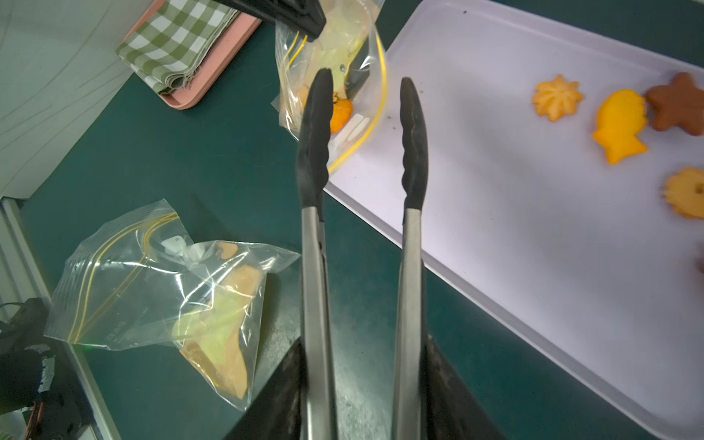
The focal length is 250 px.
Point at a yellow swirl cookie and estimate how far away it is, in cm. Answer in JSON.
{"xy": [556, 98], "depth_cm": 24.2}
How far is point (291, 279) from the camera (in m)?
0.277
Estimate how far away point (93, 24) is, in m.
0.385
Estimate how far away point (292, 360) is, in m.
0.073
